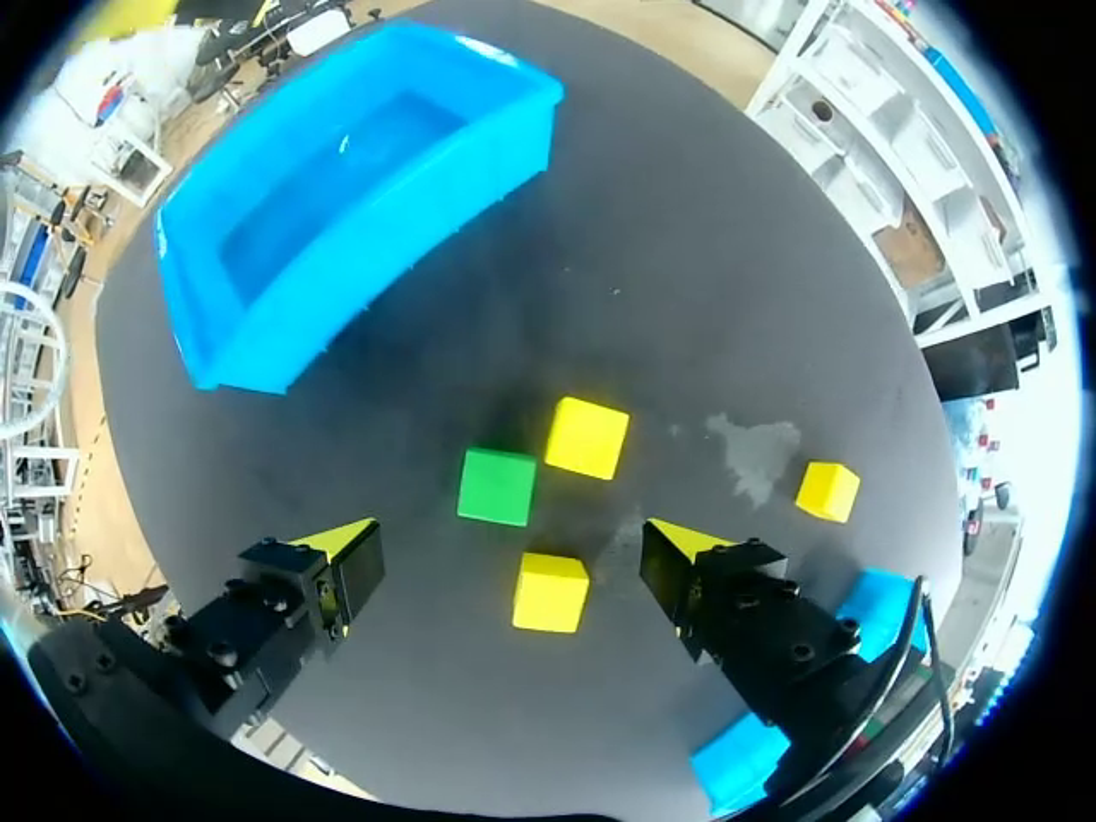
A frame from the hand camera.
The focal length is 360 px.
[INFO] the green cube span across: 0.031 m
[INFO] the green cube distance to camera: 0.148 m
